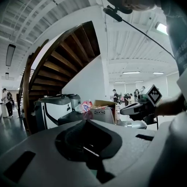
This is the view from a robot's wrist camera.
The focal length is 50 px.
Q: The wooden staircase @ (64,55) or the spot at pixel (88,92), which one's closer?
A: wooden staircase @ (64,55)
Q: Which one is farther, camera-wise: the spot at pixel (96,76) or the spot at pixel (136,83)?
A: spot at pixel (136,83)
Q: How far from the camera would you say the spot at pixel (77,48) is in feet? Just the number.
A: 3.6
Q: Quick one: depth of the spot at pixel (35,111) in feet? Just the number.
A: 2.2
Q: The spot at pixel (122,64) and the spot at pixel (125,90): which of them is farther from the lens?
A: spot at pixel (125,90)
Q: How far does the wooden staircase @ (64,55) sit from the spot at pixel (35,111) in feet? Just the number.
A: 4.6
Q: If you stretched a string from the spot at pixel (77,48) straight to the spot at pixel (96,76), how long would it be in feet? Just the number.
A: 3.4
